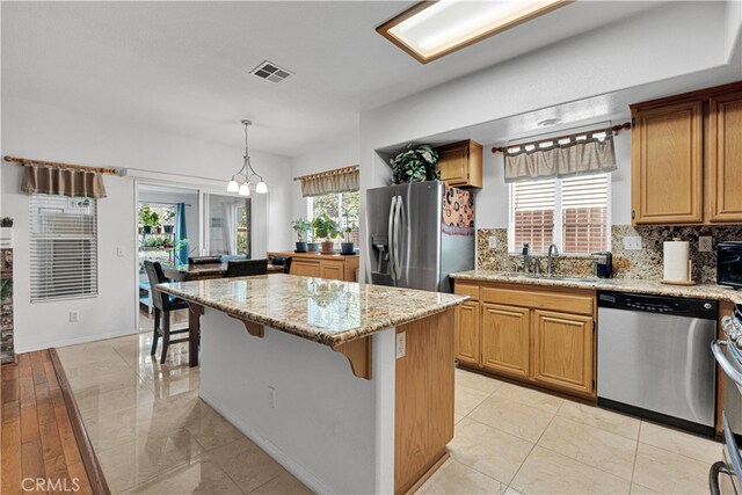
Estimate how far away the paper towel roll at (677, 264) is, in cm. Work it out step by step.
Edges: (676, 239), (676, 282)
Real span ≈ 31.4 cm
Span in the image = 282 - 239 = 43 px
Focal length ≈ 340 px
Distance = focal length · real span / span in the image = 340 · 31.4 / 43 = 248.3 cm
